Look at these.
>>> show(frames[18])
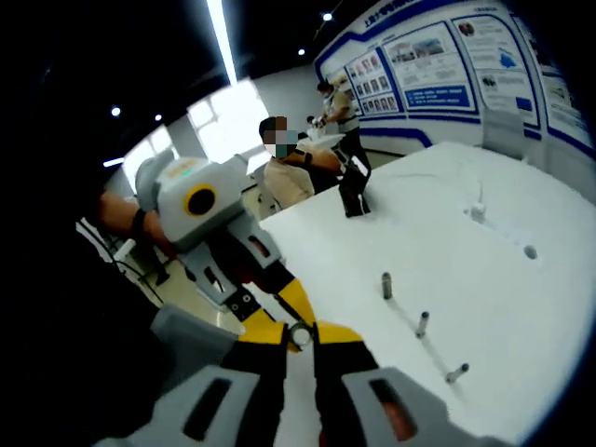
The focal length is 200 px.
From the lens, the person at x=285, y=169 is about 1019 millimetres away.
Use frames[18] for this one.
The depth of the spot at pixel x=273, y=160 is 1060 millimetres.
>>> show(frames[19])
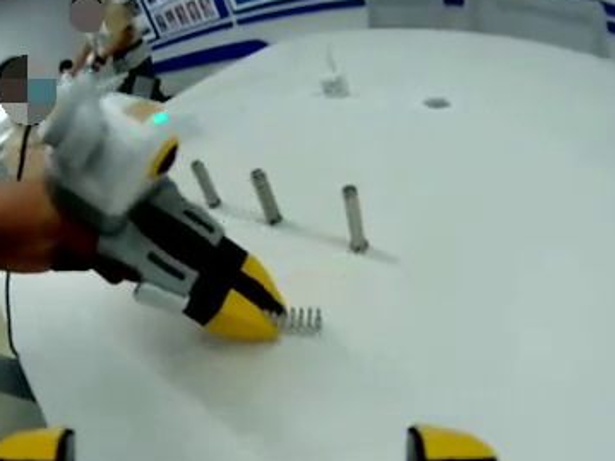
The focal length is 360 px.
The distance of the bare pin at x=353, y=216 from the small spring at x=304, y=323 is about 88 millimetres.
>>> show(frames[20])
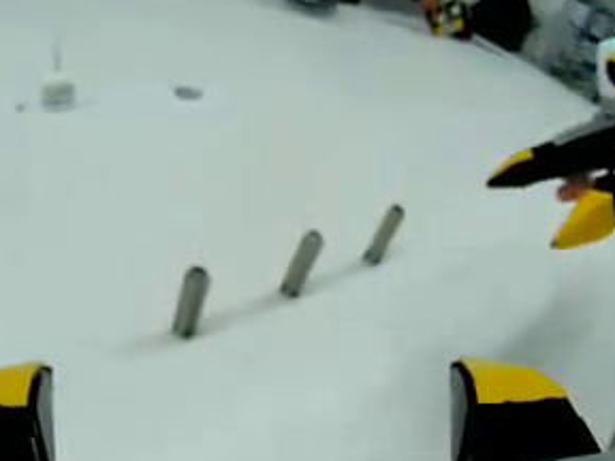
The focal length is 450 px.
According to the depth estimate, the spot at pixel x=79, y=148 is 388 millimetres from the camera.
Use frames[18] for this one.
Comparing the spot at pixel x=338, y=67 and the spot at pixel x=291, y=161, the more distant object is the spot at pixel x=338, y=67.
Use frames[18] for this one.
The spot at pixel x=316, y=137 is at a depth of 2347 millimetres.
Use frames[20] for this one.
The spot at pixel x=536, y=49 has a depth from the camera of 2163 millimetres.
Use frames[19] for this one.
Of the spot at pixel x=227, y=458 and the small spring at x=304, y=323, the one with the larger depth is the small spring at x=304, y=323.
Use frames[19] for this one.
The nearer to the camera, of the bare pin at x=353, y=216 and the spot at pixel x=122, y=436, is the spot at pixel x=122, y=436.
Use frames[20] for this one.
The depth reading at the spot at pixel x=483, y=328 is 375 millimetres.
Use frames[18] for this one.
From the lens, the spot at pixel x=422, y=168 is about 633 millimetres away.
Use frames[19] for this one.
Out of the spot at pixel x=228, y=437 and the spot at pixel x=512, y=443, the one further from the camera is the spot at pixel x=228, y=437.
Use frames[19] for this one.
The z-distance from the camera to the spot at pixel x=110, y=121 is 159 millimetres.
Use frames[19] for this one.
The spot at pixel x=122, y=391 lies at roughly 228 millimetres from the camera.
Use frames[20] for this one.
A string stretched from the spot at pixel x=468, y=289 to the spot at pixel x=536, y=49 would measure 2331 millimetres.
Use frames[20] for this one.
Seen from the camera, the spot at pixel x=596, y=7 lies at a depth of 2566 millimetres.
